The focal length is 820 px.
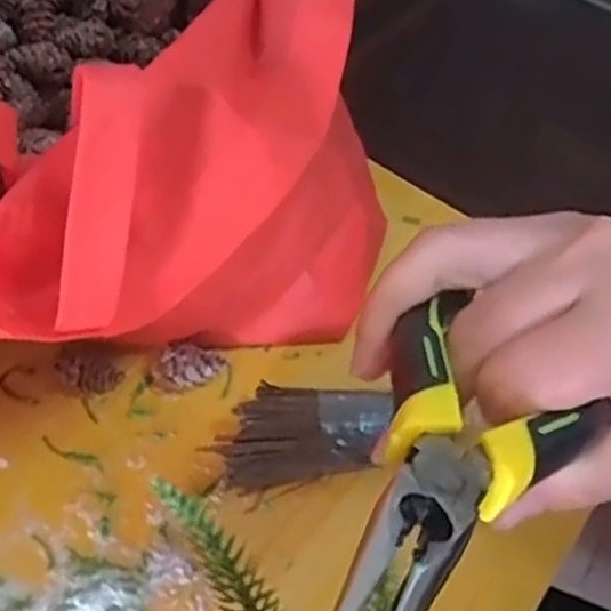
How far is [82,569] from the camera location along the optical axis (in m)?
0.362

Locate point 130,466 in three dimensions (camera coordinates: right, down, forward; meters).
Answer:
(-0.084, 0.077, 0.394)

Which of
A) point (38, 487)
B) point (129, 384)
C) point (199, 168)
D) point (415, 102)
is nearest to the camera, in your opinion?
point (199, 168)

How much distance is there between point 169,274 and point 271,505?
0.413ft

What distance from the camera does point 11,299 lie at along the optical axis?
1.060 feet

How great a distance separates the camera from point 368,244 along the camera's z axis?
46.1 cm

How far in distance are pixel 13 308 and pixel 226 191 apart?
10.0 centimetres

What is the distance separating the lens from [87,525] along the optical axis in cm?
37.3

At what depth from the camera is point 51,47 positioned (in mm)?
424

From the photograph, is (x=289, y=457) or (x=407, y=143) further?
(x=407, y=143)

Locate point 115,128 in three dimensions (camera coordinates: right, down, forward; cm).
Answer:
(-6.8, -6.3, 28.4)

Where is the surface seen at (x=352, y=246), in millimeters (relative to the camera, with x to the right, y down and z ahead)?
(24, -32, 436)

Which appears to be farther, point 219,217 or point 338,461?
point 338,461

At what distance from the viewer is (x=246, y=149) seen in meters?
0.341

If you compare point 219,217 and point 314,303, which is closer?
point 219,217

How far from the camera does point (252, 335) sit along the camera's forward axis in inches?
17.17

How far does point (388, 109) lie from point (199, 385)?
2.257ft

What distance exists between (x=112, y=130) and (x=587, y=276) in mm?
165

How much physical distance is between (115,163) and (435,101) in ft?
2.373

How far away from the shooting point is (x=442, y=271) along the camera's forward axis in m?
0.239

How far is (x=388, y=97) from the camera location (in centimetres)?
100.3

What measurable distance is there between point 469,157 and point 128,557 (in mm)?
804

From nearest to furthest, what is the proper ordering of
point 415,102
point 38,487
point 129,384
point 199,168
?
1. point 199,168
2. point 38,487
3. point 129,384
4. point 415,102
